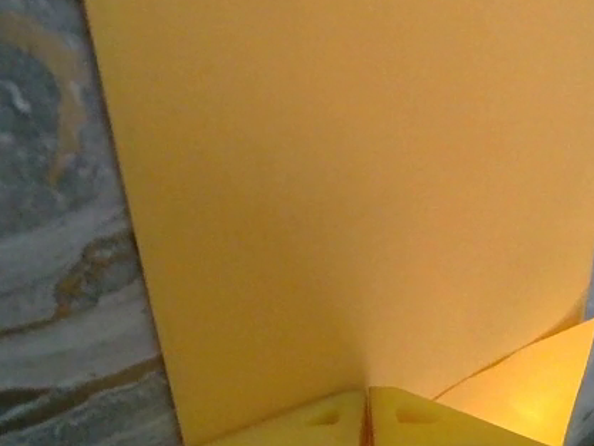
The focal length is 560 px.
Operator: In this picture, how far from the camera is the spot at (224, 324)? Answer in a sentence.
Robot: The spot at (224, 324) has a depth from the camera of 2.8 inches.
Operator: Which object lies further away from the lens, the spot at (449, 391) or the spot at (453, 128)? Answer in a sentence.
Robot: Of the spot at (449, 391) and the spot at (453, 128), the one with the larger depth is the spot at (449, 391).
Operator: Is the spot at (420, 27) less than 5.5 inches from the camera?
Robot: Yep
Operator: Find the real distance, not the image one, between the spot at (231, 13) and the spot at (449, 391). Answer in a sentence.
Robot: The 3D distance between the spot at (231, 13) and the spot at (449, 391) comes to 3.2 inches.
Operator: Guess how far the spot at (231, 13) is from the lens. Answer in a sentence.
Robot: The spot at (231, 13) appears at a camera distance of 2.4 inches.
Operator: Give the depth of the spot at (379, 389) relative to the camera. Answer in a sentence.
Robot: In camera coordinates, the spot at (379, 389) has a depth of 3.4 inches.
